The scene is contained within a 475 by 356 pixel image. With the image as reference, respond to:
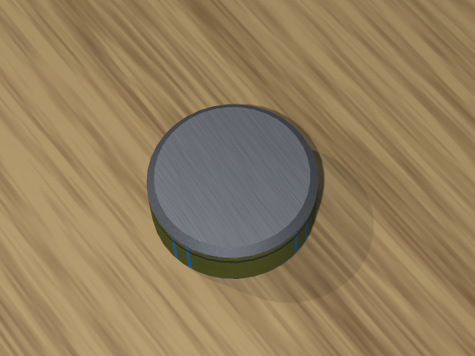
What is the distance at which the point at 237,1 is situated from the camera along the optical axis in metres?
0.692

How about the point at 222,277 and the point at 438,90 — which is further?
the point at 438,90

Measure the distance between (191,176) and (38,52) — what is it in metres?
0.135

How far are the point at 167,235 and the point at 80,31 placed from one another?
5.87 inches

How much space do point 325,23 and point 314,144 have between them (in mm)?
77

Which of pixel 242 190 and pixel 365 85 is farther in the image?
pixel 365 85

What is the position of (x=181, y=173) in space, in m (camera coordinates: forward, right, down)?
(0.605, -0.028, -0.002)

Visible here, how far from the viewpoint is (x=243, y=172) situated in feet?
1.985

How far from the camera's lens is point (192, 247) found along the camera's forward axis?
0.591 metres

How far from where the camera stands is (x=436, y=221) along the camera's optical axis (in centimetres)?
62.9

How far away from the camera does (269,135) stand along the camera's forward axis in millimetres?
614

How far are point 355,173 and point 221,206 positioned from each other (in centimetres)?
8.4

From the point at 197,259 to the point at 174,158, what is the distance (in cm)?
5.2

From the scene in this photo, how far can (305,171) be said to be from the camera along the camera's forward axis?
1.983ft

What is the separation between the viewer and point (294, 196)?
1.963 feet

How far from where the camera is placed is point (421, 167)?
643 mm

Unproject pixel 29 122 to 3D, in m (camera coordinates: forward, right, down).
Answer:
(0.661, -0.112, -0.030)

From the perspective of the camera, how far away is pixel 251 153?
0.610 meters

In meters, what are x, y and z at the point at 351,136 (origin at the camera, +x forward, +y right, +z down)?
(0.652, 0.060, -0.022)

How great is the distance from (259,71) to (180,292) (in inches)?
5.31
